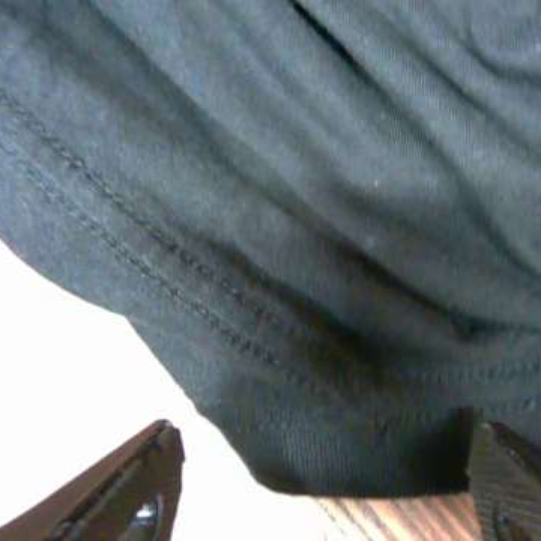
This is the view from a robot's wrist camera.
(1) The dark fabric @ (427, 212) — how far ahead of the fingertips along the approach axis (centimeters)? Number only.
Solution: 3.2
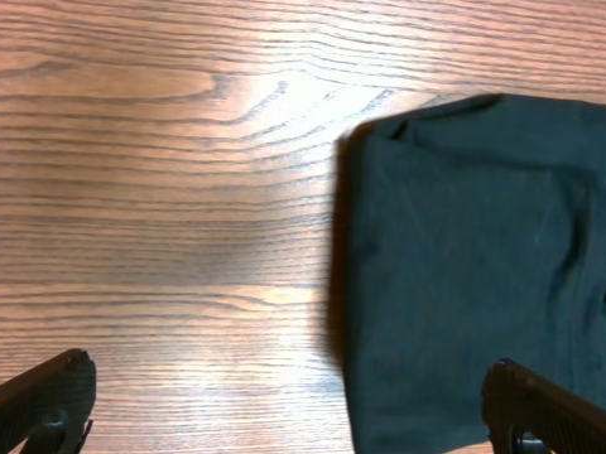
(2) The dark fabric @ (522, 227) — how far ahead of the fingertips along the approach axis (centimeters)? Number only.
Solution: 14.8
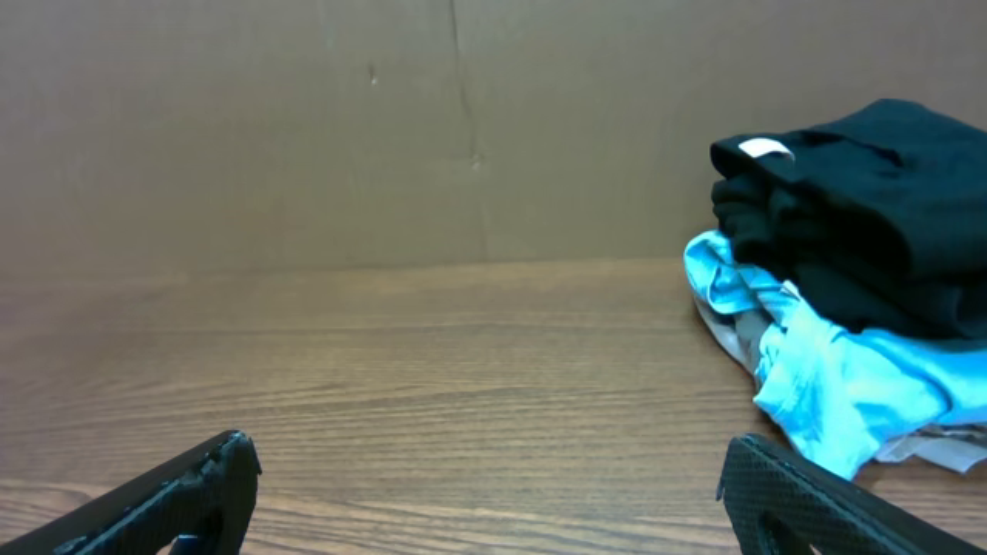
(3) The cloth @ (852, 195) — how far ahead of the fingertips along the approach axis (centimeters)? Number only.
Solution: 20.6
